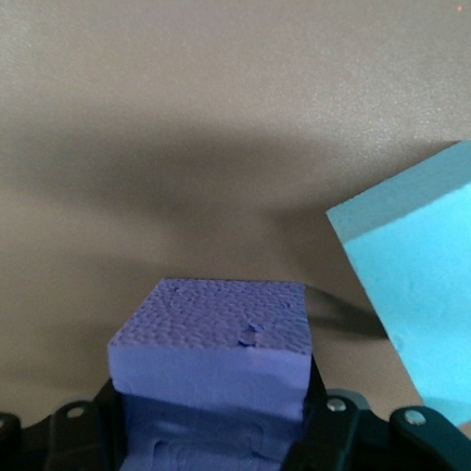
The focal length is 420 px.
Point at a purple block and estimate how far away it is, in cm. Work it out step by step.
Pixel: (209, 359)
Edge pixels: (110, 373), (308, 375)
Size in pixels = sqrt((308 - 110)**2 + (375 - 373)**2) = 198 px
Physical size ~ 5.3 cm
Distance = focal length * physical size / size in pixels = 420 * 5.3 / 198 = 11.2 cm
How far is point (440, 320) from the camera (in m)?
0.107
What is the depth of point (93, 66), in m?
0.162
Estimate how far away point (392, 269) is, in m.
0.106
